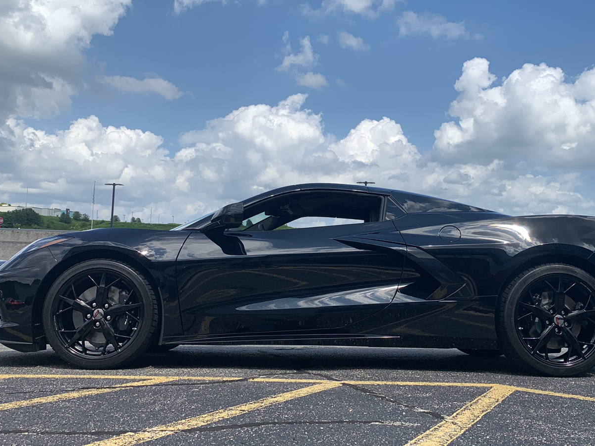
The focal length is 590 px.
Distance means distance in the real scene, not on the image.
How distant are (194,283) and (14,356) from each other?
1.80m

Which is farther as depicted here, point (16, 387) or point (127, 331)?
point (127, 331)

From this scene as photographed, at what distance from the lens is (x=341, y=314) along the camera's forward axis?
3.84 m

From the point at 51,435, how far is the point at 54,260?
6.20 ft

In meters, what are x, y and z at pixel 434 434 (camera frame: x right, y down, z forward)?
(0.56, 0.86, 2.35)

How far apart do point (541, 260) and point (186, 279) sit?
7.84ft

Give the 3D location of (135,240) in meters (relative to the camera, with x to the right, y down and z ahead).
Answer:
(-1.10, 0.12, 4.07)

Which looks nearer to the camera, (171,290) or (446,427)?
(446,427)

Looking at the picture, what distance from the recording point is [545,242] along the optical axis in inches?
152

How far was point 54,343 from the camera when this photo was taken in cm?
398

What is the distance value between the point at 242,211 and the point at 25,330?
166cm

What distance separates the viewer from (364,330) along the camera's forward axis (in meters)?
3.84

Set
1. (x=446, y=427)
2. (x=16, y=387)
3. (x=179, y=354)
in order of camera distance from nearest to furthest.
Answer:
(x=446, y=427) < (x=16, y=387) < (x=179, y=354)

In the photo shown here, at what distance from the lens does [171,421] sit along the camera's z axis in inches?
101

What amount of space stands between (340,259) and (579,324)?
65.5 inches

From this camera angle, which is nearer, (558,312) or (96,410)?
(96,410)

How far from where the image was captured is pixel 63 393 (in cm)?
316

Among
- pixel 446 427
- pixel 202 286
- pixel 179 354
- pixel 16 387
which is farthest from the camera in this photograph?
pixel 179 354

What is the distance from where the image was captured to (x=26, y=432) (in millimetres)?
2429

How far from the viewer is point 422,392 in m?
3.19

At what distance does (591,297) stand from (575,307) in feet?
0.41

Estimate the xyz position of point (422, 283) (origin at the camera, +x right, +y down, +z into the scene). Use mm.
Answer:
(833, 403, 3873)

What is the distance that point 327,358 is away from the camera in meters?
4.65
